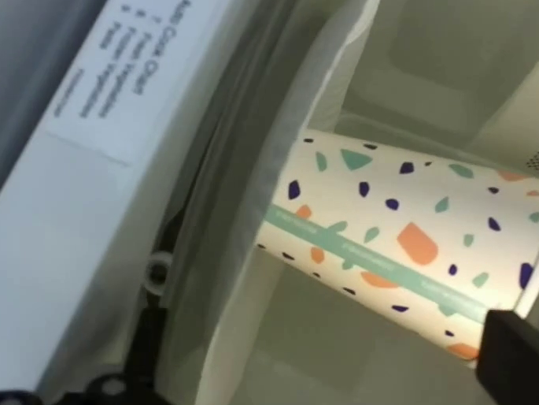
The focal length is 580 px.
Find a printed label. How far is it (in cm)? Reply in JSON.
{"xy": [147, 42], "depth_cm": 14.2}
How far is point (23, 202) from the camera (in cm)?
13.2
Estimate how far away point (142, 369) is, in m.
0.12
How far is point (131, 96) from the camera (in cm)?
13.8
